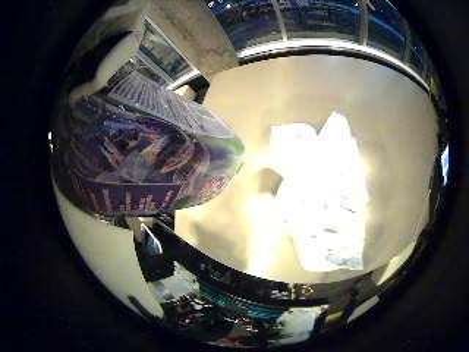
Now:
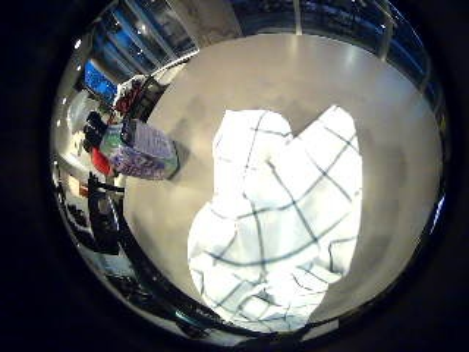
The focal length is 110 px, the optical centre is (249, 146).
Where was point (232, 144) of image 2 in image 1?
[288, 146]
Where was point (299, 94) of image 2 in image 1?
[313, 110]
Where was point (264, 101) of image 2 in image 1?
[294, 118]
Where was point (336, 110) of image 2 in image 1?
[336, 116]
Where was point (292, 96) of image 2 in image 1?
[309, 111]
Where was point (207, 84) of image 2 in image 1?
[244, 108]
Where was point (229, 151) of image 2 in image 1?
[288, 150]
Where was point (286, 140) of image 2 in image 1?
[315, 138]
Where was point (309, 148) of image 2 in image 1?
[327, 140]
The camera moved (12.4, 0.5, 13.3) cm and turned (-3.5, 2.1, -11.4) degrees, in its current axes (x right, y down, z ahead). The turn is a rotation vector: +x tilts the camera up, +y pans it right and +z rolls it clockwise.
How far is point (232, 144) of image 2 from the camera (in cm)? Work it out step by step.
Same point in image 1: (288, 146)
Lens distortion: small
With the camera's turn undone = (288, 146) rotated by (3.5, -2.1, 11.4) degrees = (283, 147)
Disparity in x = 283 - 232 = 51 px
Pixels from centre = 283 - 249 = 34 px
Depth = (focal length * move right - pixels from centre * move ahead) / disparity = (110 * 12.4 - 34 * 13.3) / 51 = (1364 - 452.2) / 51 = 911.8 / 51 = 17.9 cm
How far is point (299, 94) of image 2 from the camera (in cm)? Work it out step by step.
Same point in image 1: (313, 110)
Lens distortion: too large to triangulate
Depth by eye ~ 19.6 cm
